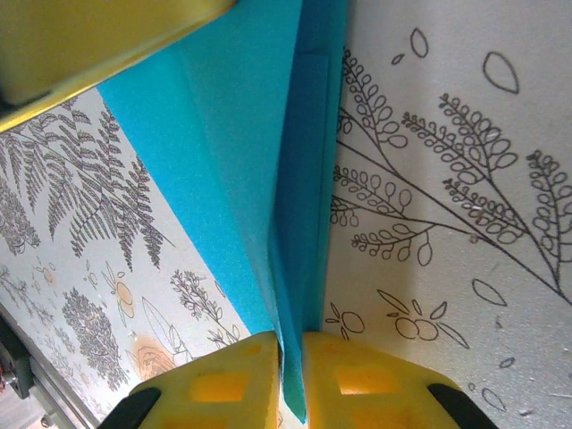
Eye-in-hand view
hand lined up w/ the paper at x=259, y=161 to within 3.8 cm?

No

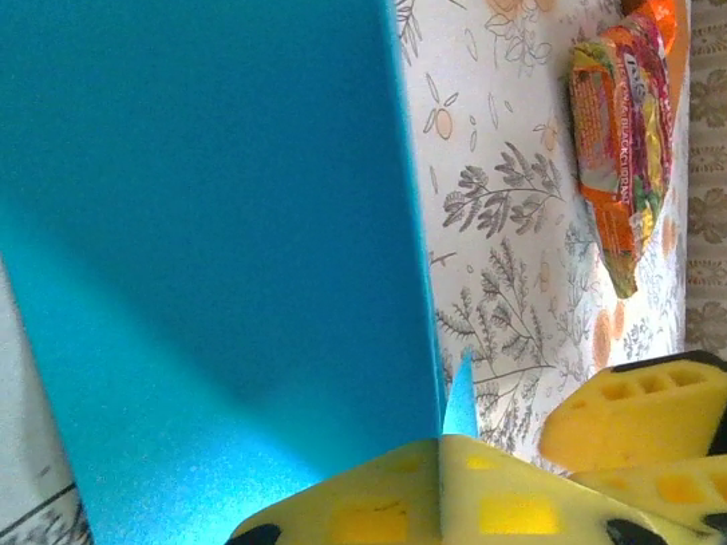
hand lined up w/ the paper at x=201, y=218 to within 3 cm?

No

